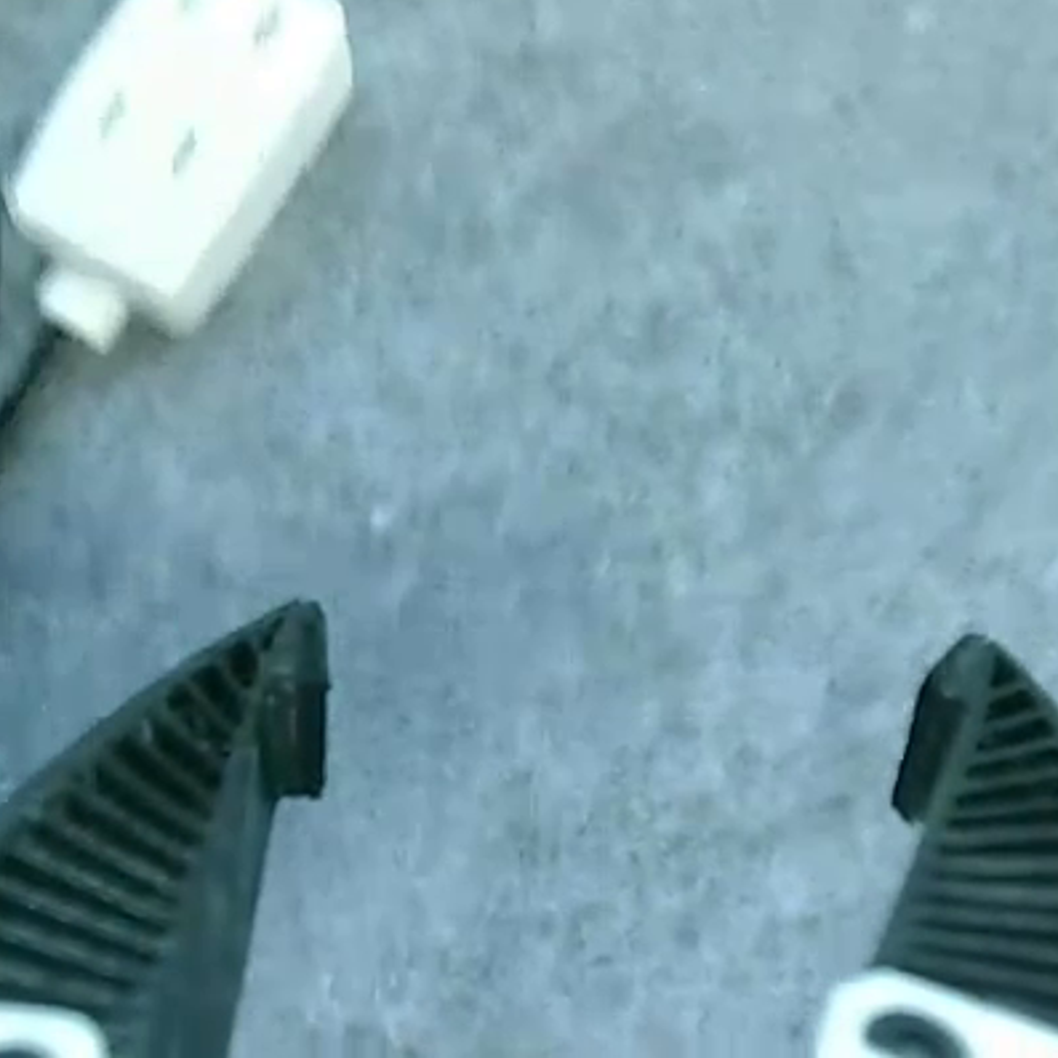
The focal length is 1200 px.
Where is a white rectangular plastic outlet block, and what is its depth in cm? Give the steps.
Location: (182, 129)
Opposite edges: (67, 76), (275, 215)
Span in pixels = √((275 - 67)² + (215 - 76)²) = 250 px
Real span ≈ 3.3 cm
Distance from the camera = focal length × real span / span in pixels = 1200 × 3.3 / 250 = 15.8 cm
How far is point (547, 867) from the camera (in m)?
0.153
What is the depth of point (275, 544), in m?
0.164
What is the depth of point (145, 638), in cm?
16.0
